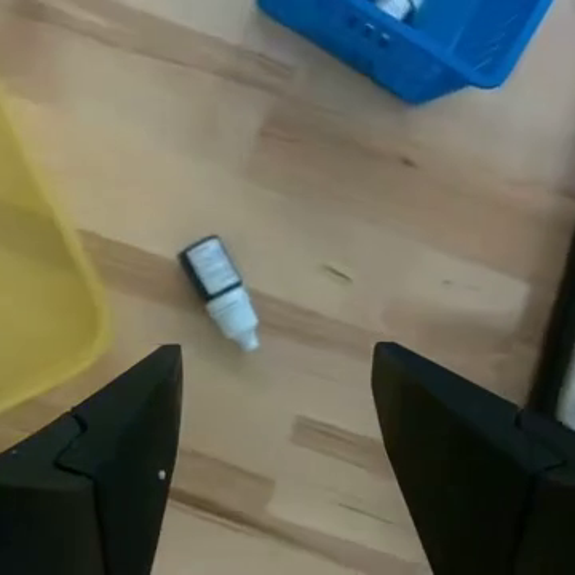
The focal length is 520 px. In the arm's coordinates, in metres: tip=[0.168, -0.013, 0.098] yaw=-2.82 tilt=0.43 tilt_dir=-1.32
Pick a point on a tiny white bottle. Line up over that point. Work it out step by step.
Tiny white bottle: pixel (216, 291)
Where the gripper would land: (255, 351)
Offset right in the picture ≈ -0.016 m
Offset up in the picture ≈ 0.024 m
Picture right, in the arm's axes = (cos(yaw), sin(yaw)) = (cos(-2.82), sin(-2.82)) = (-0.949, -0.316)
Picture up, in the arm's axes = (-sin(yaw), cos(yaw)) = (0.316, -0.949)
Move = offset right × picture right + offset up × picture up = -0.016 × (-0.949, -0.316) + 0.024 × (0.316, -0.949) = (0.023, -0.018) m
Goal = tip + move = (0.168, -0.013) + (0.023, -0.018) = (0.191, -0.031) m
Length of the move = √(0.023² + (-0.018)²) = 0.029 m
Lined up before the move (within 0.02 m)? 0.029 ≥ 0.02, so no
